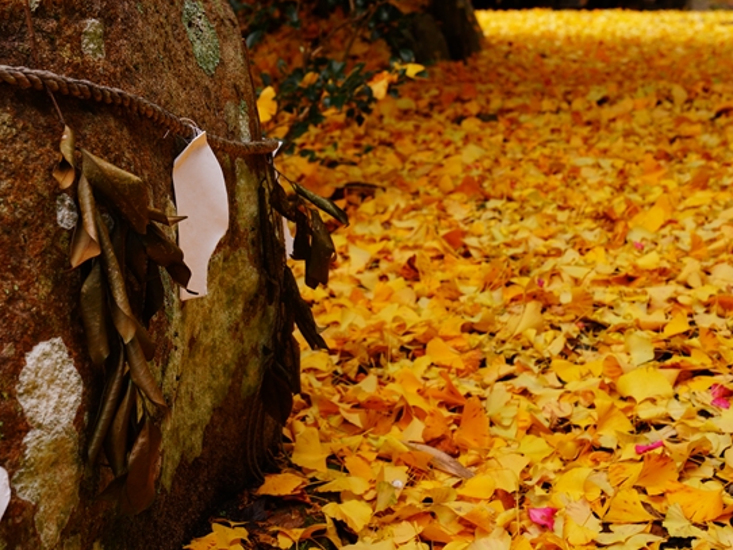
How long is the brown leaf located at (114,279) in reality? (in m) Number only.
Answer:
0.125
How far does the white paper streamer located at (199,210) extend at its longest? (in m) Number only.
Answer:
0.140
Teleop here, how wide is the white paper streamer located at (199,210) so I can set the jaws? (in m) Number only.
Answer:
0.043
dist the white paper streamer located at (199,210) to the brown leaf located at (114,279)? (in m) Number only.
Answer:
0.162
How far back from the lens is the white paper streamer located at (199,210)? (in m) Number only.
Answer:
1.124
